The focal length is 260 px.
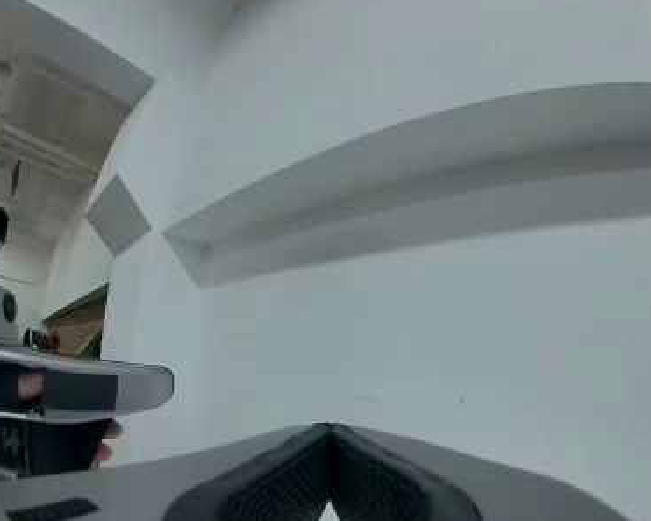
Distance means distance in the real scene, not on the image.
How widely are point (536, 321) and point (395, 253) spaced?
263 mm

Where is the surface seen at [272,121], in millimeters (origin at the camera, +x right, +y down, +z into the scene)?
(-120, -317, 575)

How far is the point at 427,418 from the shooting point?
362mm

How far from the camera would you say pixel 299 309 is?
559 mm

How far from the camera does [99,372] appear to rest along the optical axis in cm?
11.6

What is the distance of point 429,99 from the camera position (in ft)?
1.228

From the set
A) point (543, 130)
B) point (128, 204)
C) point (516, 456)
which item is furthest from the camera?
point (128, 204)

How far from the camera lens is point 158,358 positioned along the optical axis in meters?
0.634

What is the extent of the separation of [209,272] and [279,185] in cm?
39.4

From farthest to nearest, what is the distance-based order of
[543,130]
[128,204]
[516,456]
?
[128,204] → [543,130] → [516,456]

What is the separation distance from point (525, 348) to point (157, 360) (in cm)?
83.6

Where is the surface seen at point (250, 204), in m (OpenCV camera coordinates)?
(-0.177, -0.133, 0.615)

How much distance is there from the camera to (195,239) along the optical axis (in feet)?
2.556

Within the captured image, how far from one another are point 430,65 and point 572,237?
370mm

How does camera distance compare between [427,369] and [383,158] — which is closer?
[427,369]

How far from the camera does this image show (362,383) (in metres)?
0.438

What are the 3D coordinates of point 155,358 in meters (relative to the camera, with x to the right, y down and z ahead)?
(-0.470, 0.257, 0.628)

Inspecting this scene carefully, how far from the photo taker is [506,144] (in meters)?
0.391

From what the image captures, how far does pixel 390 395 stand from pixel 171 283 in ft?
2.189

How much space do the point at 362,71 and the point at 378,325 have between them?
496mm

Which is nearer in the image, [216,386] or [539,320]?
[539,320]

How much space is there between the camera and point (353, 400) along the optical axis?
1.429 ft

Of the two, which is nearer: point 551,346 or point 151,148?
point 551,346
